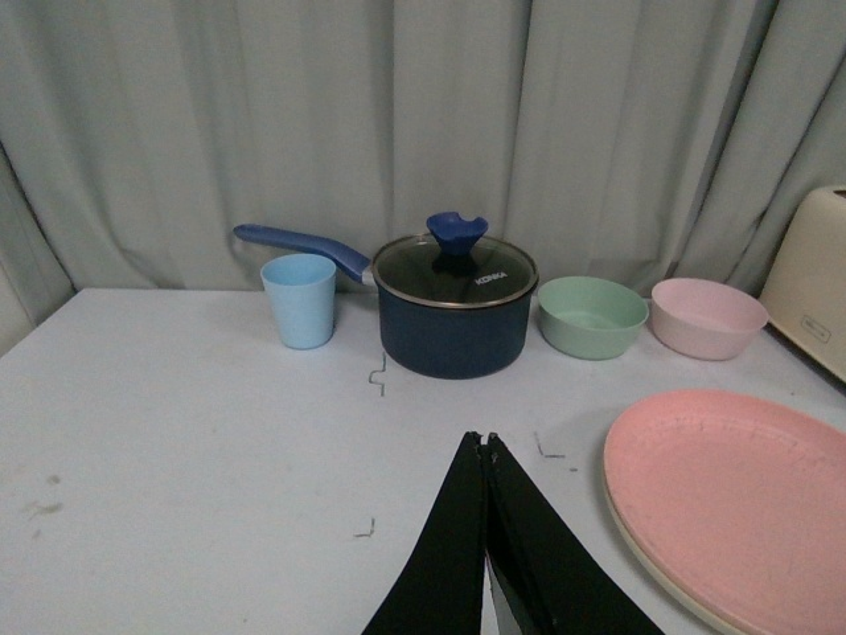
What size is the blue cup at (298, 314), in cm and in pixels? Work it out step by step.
Actual size ≈ 10.1 cm
Opposite edges: (298, 254), (298, 348)
Apparent size = 348 - 254 = 94 px
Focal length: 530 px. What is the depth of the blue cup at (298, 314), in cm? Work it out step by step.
Depth = focal length · actual size / apparent size = 530 · 10.1 / 94 = 56.9 cm
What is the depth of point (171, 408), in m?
0.49
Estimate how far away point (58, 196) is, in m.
0.58
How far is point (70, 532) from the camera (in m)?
0.37
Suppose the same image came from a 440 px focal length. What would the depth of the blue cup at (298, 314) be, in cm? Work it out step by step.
Depth = focal length · actual size / apparent size = 440 · 10.1 / 94 = 47.3 cm
